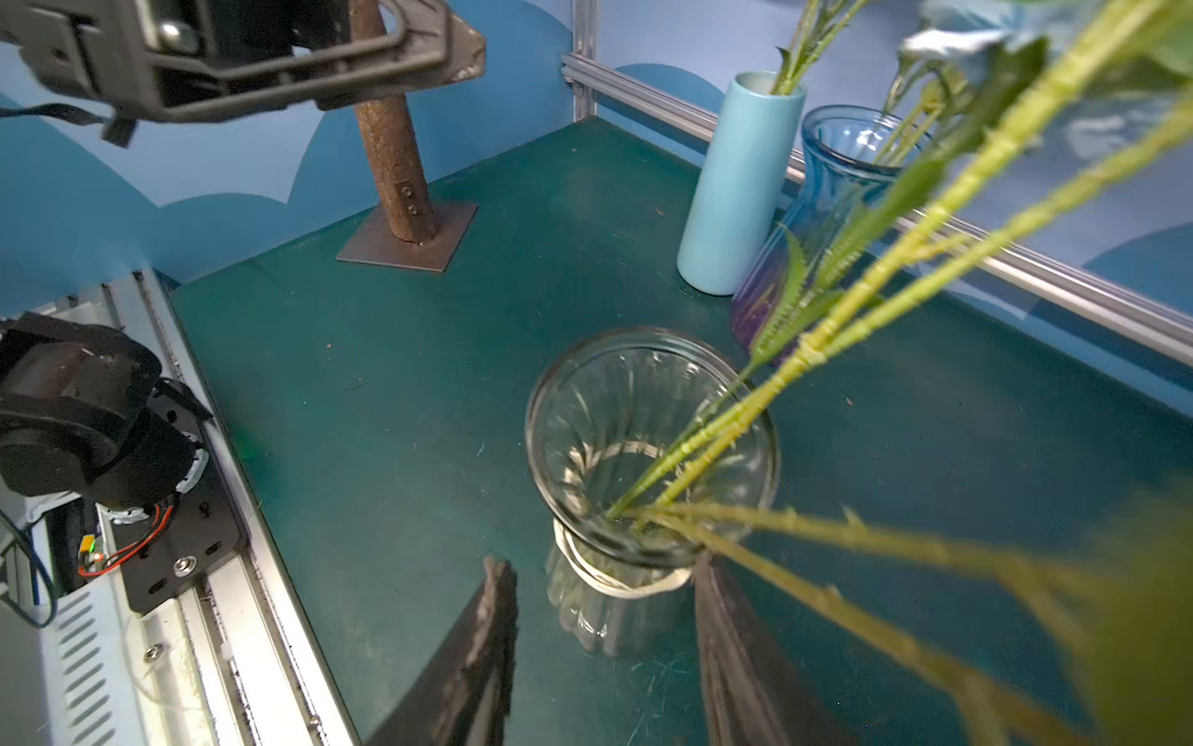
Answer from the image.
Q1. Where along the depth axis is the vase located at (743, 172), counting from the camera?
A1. 41.3 cm

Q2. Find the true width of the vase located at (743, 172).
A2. 8.2 cm

